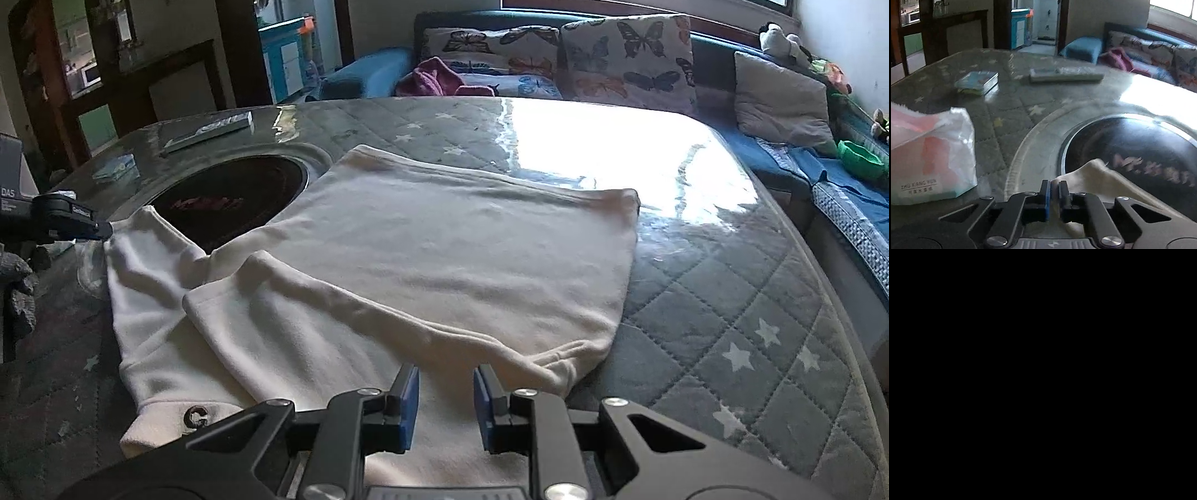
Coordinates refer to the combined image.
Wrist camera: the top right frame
Prompt: Estimate depth: the round black hotplate near (1146, 152).
1) 17.9 inches
2) 4.8 inches
3) 2.5 inches
4) 9.3 inches
Response: 4) 9.3 inches

Prompt: Which is the closer of the two, the cream garment near (1095, 173) or the remote control near (1066, 74)?
1) the cream garment
2) the remote control
Response: 1) the cream garment

Prompt: What is the true 3D distance from the remote control near (1066, 74) to point (1128, 70)?
1) 19.8 inches
2) 43.0 inches
3) 13.4 inches
4) 29.2 inches
Response: 2) 43.0 inches

Prompt: How far is the round black hotplate near (1146, 152) away from the small tin near (977, 82)?
1) 27.0 inches
2) 12.0 inches
3) 18.0 inches
4) 40.5 inches
Response: 2) 12.0 inches

Prompt: What is the distance between the camera and the small tin near (977, 82)?
1) 13.6 inches
2) 24.5 inches
Response: 1) 13.6 inches

